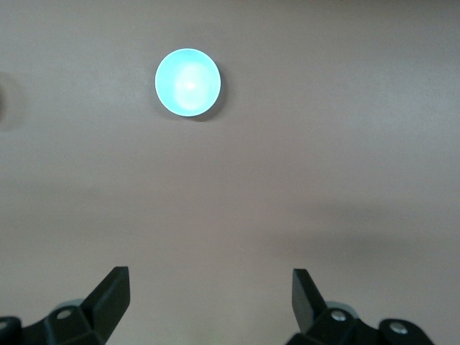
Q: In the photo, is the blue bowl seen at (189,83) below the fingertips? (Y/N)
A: N
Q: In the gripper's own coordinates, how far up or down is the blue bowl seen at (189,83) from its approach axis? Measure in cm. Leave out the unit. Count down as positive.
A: -18.9
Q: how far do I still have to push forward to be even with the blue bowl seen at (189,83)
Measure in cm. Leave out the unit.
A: 39.9
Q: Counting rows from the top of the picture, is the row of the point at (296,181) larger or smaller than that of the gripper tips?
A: smaller
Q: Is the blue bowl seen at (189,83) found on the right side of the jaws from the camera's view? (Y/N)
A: N
